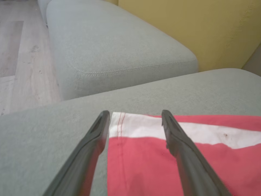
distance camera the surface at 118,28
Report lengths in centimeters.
Close to 59.0 centimeters.

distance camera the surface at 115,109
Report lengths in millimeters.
237 millimeters or so.

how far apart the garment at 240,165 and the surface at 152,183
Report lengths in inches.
About 4.5 inches.

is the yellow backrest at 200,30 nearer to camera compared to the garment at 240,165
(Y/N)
N

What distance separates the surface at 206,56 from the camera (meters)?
Maybe 0.615 meters.

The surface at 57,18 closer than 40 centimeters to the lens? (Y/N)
N

